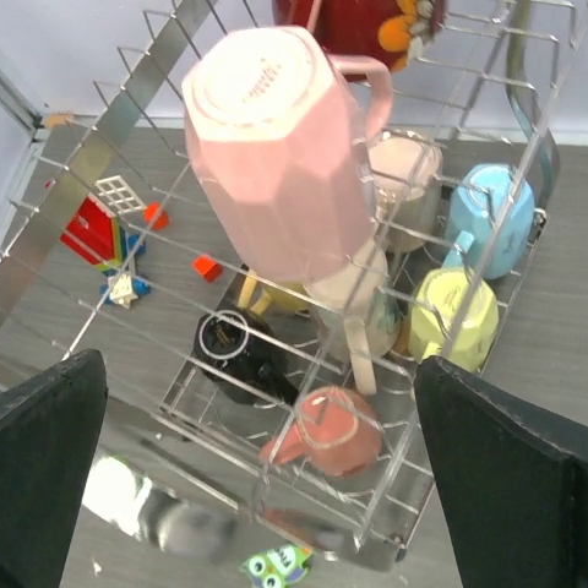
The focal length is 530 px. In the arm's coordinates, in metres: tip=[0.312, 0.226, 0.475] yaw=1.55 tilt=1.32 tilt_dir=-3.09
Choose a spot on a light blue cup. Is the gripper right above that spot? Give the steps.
Light blue cup: at (483, 189)
Spot straight below the gripper: (370, 499)
Offset right in the picture ≈ 0.132 m
Offset up in the picture ≈ 0.245 m
Picture right, in the arm's axes = (cos(yaw), sin(yaw)) = (cos(1.55), sin(1.55)) = (0.021, 1.000)
Picture up, in the arm's axes = (-sin(yaw), cos(yaw)) = (-1.000, 0.021)
Move = offset right × picture right + offset up × picture up = 0.132 × (0.021, 1.000) + 0.245 × (-1.000, 0.021) = (-0.242, 0.137) m
Goal = tip + move = (0.312, 0.226) + (-0.242, 0.137) = (0.070, 0.363) m
Length of the move = √((-0.242)² + 0.137²) = 0.278 m
Lined up (within 0.02 m)? 0.278 ≥ 0.02, so no
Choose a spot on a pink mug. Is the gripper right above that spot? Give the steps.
Pink mug: at (331, 435)
Spot straight below the gripper: (370, 499)
Offset right in the picture ≈ -0.019 m
Offset up in the picture ≈ 0.039 m
Picture right, in the arm's axes = (cos(yaw), sin(yaw)) = (cos(1.55), sin(1.55)) = (0.021, 1.000)
Picture up, in the arm's axes = (-sin(yaw), cos(yaw)) = (-1.000, 0.021)
Move = offset right × picture right + offset up × picture up = -0.019 × (0.021, 1.000) + 0.039 × (-1.000, 0.021) = (-0.039, -0.018) m
Goal = tip + move = (0.312, 0.226) + (-0.039, -0.018) = (0.273, 0.208) m
Length of the move = √((-0.039)² + (-0.018)²) = 0.043 m
Lined up (within 0.02 m)? 0.043 ≥ 0.02, so no
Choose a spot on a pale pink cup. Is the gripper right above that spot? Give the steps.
Pale pink cup: at (277, 131)
Spot straight below the gripper: (370, 499)
Offset right in the picture ≈ 0.003 m
Offset up in the picture ≈ 0.096 m
Picture right, in the arm's axes = (cos(yaw), sin(yaw)) = (cos(1.55), sin(1.55)) = (0.021, 1.000)
Picture up, in the arm's axes = (-sin(yaw), cos(yaw)) = (-1.000, 0.021)
Move = offset right × picture right + offset up × picture up = 0.003 × (0.021, 1.000) + 0.096 × (-1.000, 0.021) = (-0.096, 0.005) m
Goal = tip + move = (0.312, 0.226) + (-0.096, 0.005) = (0.216, 0.231) m
Length of the move = √((-0.096)² + 0.005²) = 0.096 m
Lined up (within 0.02 m)? 0.096 ≥ 0.02, so no
